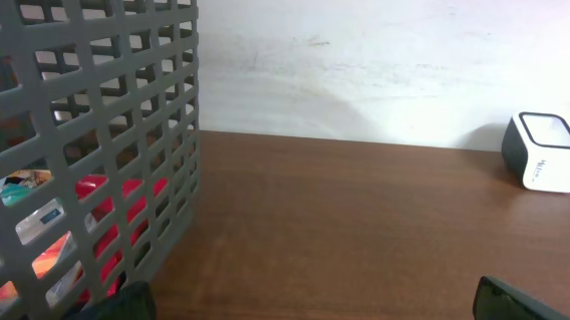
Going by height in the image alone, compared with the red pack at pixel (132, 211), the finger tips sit lower.
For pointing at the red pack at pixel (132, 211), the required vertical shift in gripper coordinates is down.
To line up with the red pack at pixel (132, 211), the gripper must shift left.
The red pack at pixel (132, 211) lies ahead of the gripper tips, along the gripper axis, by 0.135 m.
